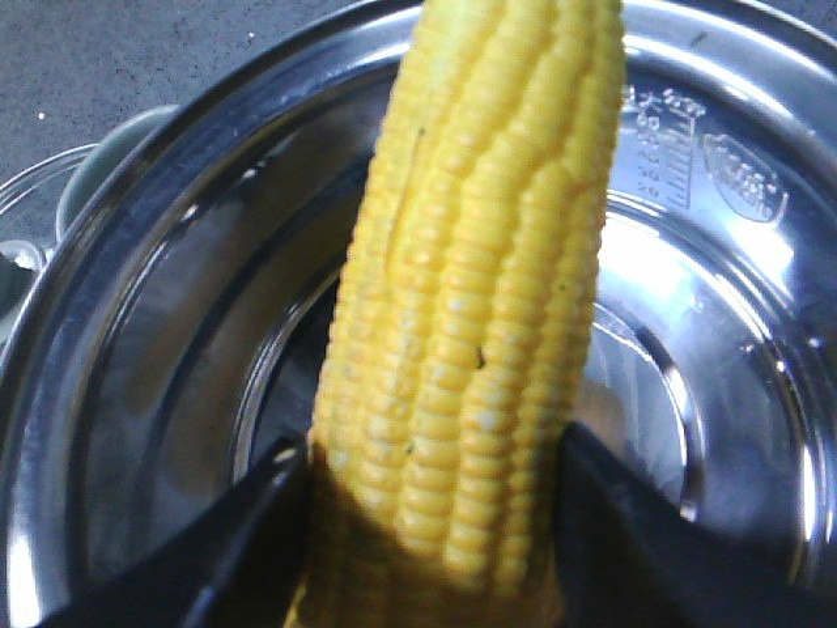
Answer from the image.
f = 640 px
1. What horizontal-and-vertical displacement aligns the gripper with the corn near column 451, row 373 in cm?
0.4 centimetres to the right and 2.4 centimetres up.
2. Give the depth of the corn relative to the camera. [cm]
That's 10.2 centimetres.
